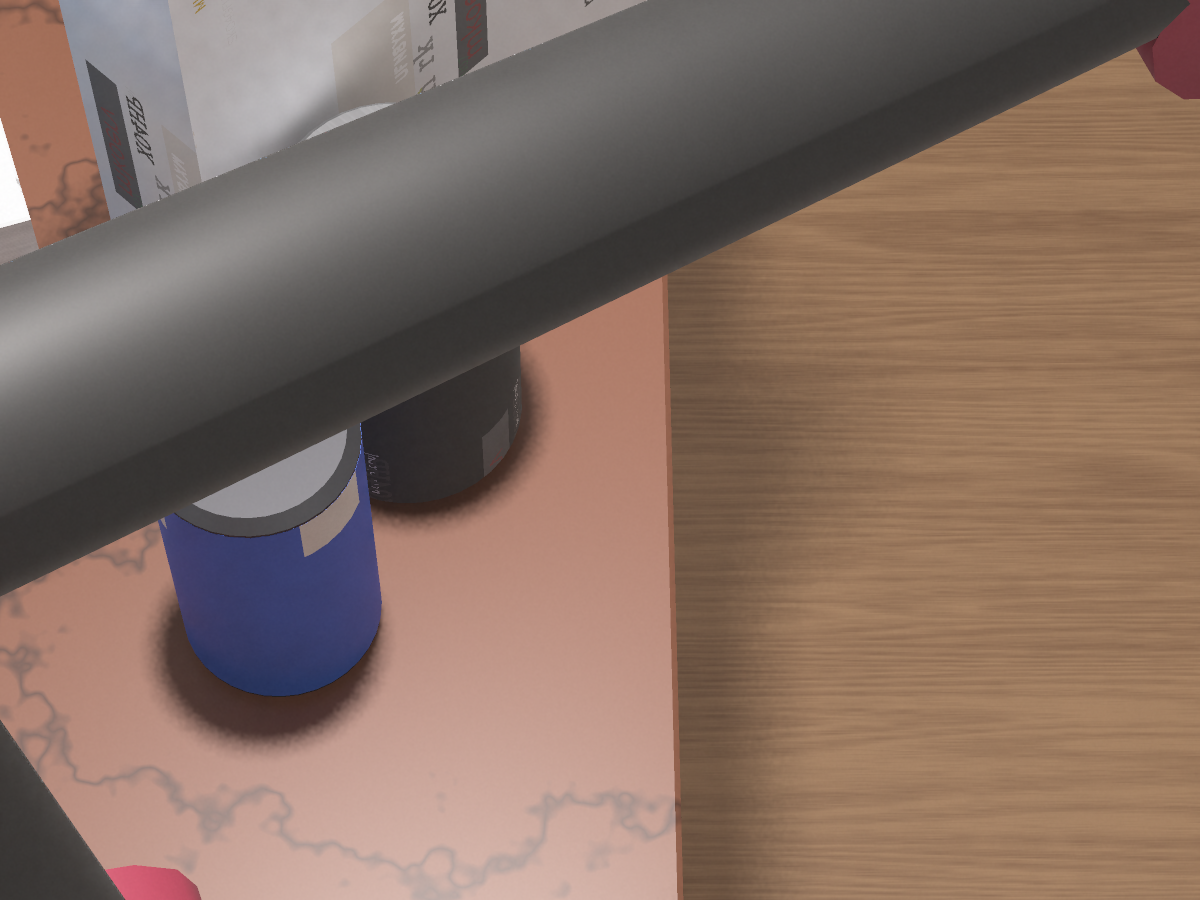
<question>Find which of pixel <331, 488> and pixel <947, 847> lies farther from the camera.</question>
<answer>pixel <947, 847></answer>
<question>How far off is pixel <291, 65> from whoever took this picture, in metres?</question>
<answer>0.929 m</answer>
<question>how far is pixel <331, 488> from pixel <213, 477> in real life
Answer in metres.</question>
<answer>0.320 m</answer>
